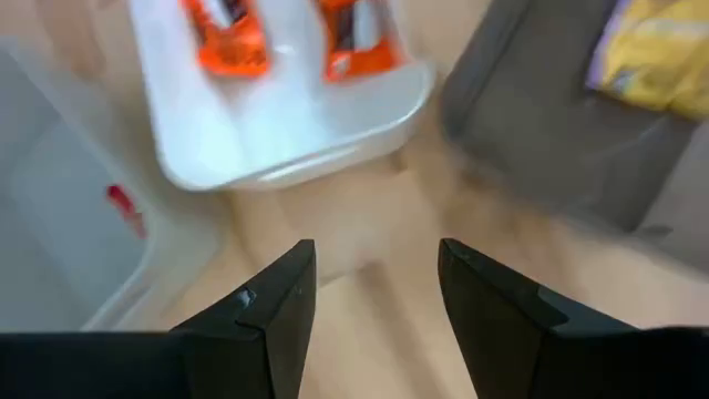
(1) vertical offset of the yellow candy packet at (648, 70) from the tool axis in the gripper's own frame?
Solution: The gripper's vertical error to the yellow candy packet at (648, 70), expressed in its own frame, is 5.2 centimetres up.
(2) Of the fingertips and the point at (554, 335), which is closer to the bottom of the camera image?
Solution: The point at (554, 335) is nearer the bottom of the camera image than the fingertips.
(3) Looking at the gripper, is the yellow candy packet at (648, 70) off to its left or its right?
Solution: My answer: right.
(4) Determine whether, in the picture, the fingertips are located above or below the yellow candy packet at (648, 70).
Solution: In the picture, the fingertips are below the yellow candy packet at (648, 70).
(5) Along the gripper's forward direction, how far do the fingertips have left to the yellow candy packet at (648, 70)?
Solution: The yellow candy packet at (648, 70) is 11.9 centimetres ahead.
